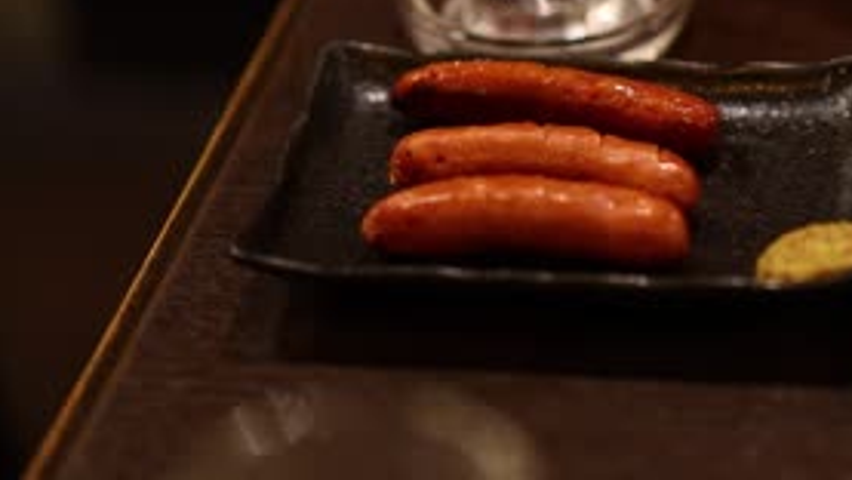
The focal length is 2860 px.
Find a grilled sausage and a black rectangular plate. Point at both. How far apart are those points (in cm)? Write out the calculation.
Grilled sausage: pixel (530, 220), depth ≈ 88.5 cm
Black rectangular plate: pixel (730, 223), depth ≈ 92.3 cm
Gap in the image plane ≈ 6.2 cm
Depth gap = 92.3 − 88.5 = 3.8 cm
Distance = √(gap in the image plane² + depth gap²) = √(6.2² + 3.8²) = 7.3 cm
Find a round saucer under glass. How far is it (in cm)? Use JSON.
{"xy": [604, 23], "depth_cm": 105.8}
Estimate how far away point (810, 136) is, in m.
0.965
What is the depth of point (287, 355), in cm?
88.8
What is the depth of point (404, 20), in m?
1.061
